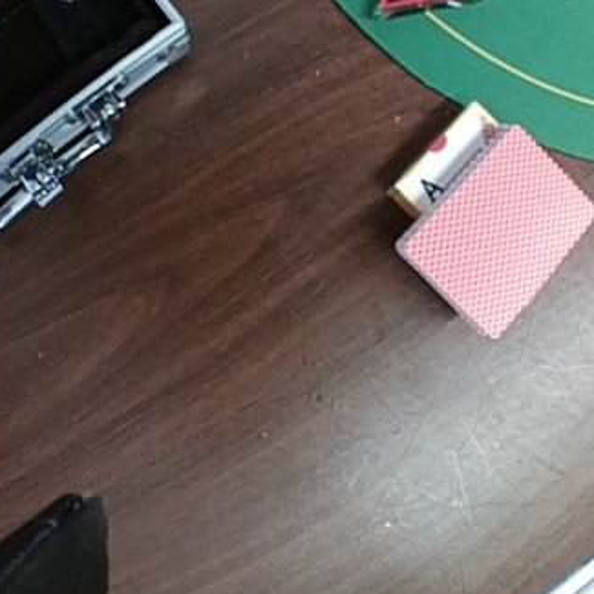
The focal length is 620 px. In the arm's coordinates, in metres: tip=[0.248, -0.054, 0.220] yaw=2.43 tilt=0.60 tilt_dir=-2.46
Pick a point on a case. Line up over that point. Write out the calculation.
Case: at (28, 94)
Where the gripper would land: (301, 394)
Offset right in the picture ≈ -0.148 m
Offset up in the picture ≈ 0.148 m
Picture right, in the arm's axes = (cos(yaw), sin(yaw)) = (cos(2.43), sin(2.43)) = (-0.757, 0.653)
Picture up, in the arm's axes = (-sin(yaw), cos(yaw)) = (-0.653, -0.757)
Move = offset right × picture right + offset up × picture up = -0.148 × (-0.757, 0.653) + 0.148 × (-0.653, -0.757) = (0.015, -0.209) m
Goal = tip + move = (0.248, -0.054) + (0.015, -0.209) = (0.263, -0.263) m
Distance to move = √(0.015² + (-0.209)²) = 0.210 m
Already lined up (within 0.02 m)? 0.210 ≥ 0.02, so no
